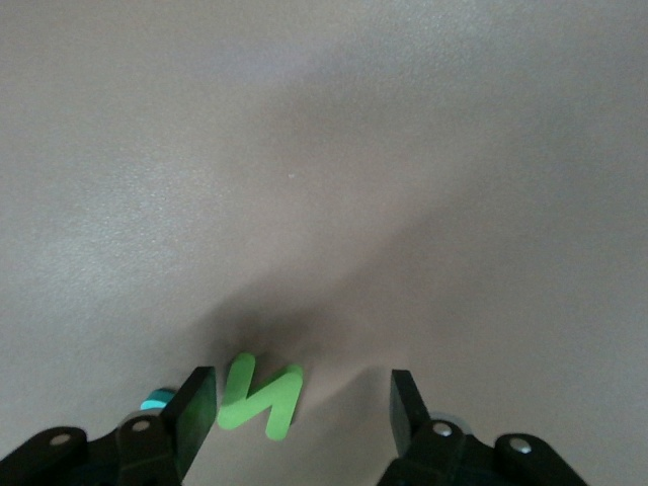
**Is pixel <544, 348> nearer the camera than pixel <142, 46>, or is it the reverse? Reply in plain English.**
That's pixel <142, 46>.

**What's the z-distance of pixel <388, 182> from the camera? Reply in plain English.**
Somewhere near 5.9 in.

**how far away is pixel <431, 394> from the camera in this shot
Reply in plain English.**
Its depth is about 6.7 in.

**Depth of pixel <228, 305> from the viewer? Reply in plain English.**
The depth is 6.2 in.

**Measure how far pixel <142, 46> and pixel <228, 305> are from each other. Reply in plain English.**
They're about 3.9 in apart.

